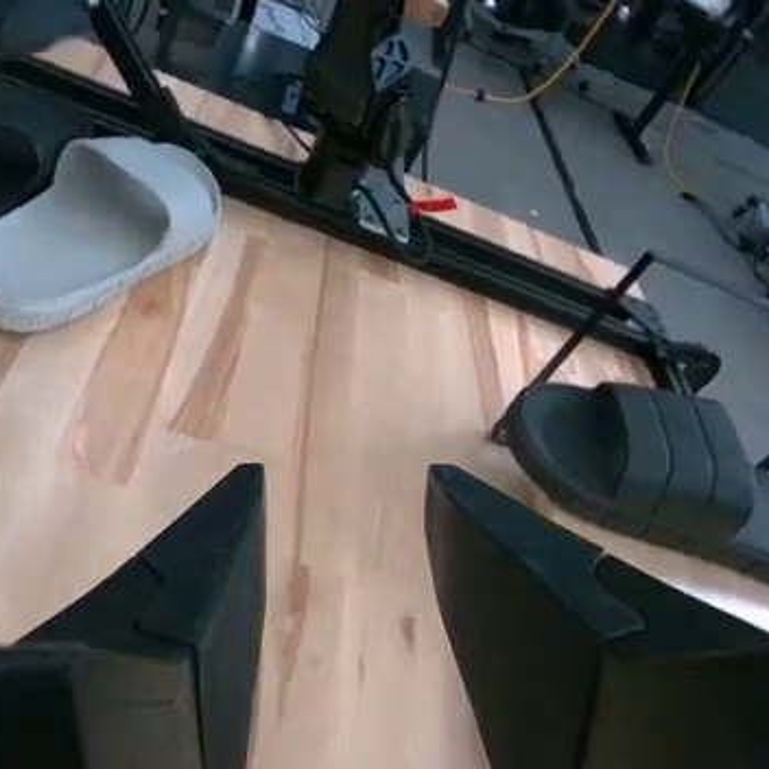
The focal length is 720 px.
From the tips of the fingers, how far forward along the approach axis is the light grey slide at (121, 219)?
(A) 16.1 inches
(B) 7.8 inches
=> A
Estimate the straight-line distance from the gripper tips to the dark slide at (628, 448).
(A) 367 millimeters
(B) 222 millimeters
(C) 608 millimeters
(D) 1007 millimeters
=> A
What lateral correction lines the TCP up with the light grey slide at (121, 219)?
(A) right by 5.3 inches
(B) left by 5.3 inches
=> B
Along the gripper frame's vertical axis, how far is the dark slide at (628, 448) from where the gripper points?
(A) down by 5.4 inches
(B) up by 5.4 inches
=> A
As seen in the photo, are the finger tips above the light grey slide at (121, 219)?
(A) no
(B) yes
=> A
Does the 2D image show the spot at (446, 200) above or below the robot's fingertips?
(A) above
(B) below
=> A
